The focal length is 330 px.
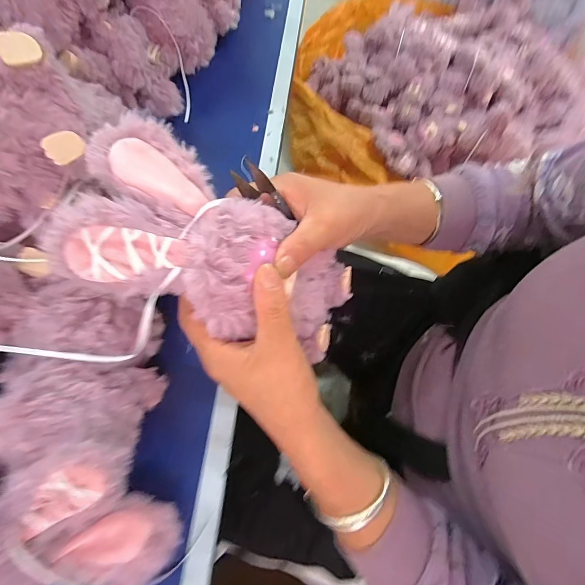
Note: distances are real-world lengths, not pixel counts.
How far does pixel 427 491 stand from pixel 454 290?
24.3 centimetres

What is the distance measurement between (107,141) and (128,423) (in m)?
0.20

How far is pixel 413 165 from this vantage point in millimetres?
906

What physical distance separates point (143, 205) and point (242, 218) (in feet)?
0.21

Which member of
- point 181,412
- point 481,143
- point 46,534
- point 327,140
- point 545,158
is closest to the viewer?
point 46,534

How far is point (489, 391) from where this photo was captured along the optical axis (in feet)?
0.85

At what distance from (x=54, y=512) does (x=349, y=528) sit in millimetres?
197

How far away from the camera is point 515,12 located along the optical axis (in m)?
1.01

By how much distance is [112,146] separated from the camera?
22.3 cm

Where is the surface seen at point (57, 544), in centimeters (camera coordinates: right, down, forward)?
(-15.5, 16.6, 22.0)

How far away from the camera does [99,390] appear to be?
0.23 meters

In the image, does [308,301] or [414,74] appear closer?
[308,301]

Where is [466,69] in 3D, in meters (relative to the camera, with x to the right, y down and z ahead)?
(0.463, -0.591, 0.882)

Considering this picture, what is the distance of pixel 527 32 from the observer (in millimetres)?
1042

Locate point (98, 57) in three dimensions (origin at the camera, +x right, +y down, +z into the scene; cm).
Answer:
(-18.5, -22.4, 31.7)

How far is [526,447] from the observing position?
208 millimetres

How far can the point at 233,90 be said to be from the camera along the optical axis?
423 millimetres

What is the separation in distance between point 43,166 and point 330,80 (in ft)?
3.07

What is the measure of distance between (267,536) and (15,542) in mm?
207

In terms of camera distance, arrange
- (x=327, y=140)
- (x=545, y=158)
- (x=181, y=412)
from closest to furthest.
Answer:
(x=181, y=412) → (x=545, y=158) → (x=327, y=140)

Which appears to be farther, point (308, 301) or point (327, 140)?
point (327, 140)

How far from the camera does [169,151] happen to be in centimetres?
22.8

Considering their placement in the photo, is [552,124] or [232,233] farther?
[552,124]
